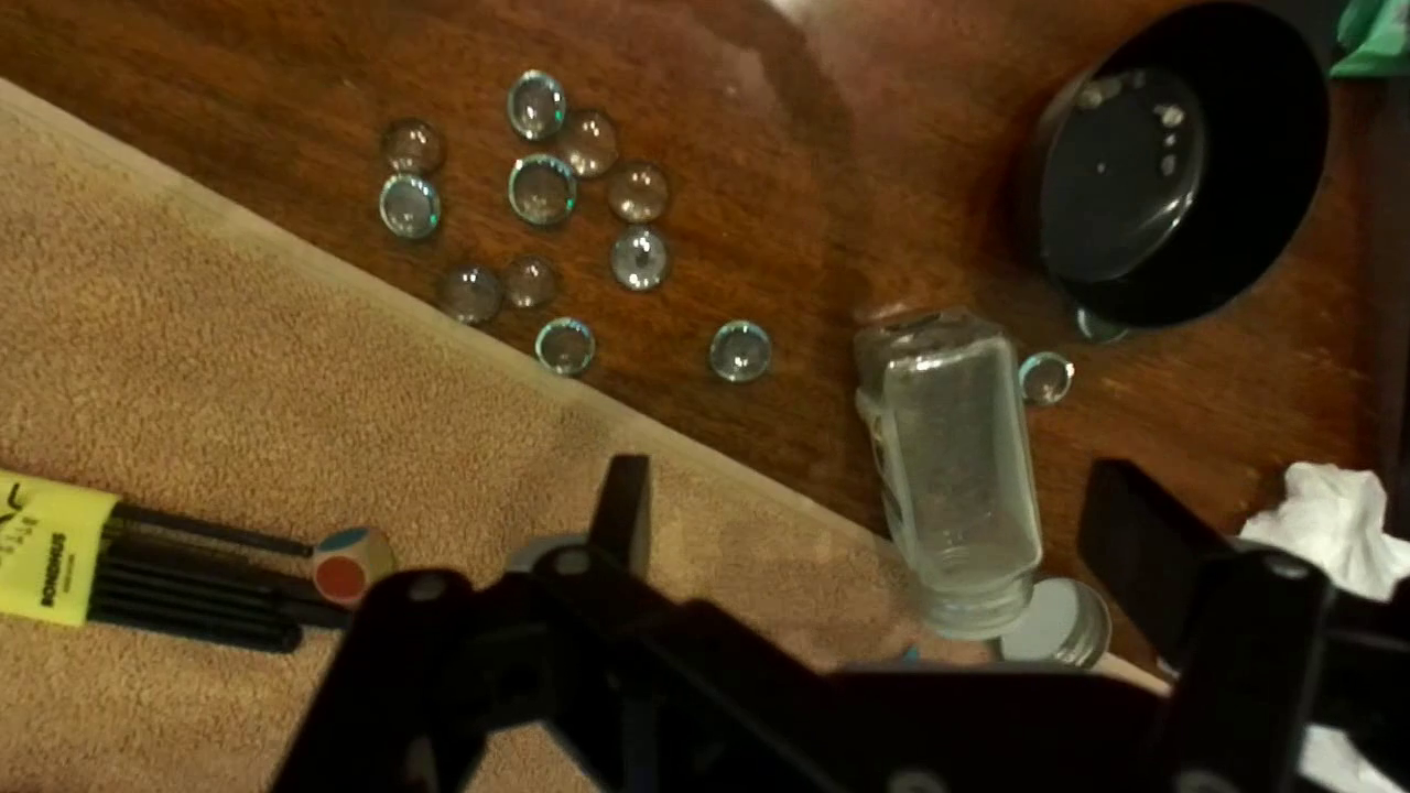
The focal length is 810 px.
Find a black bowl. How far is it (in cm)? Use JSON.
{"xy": [1267, 164], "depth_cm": 24.7}
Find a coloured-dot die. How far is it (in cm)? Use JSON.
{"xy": [348, 568], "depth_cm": 26.5}
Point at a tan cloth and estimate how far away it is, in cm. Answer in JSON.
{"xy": [275, 442], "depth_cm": 27.2}
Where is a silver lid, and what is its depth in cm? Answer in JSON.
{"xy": [1059, 626], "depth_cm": 30.2}
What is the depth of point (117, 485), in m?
0.273
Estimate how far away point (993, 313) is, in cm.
27.7
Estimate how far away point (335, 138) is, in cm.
24.9
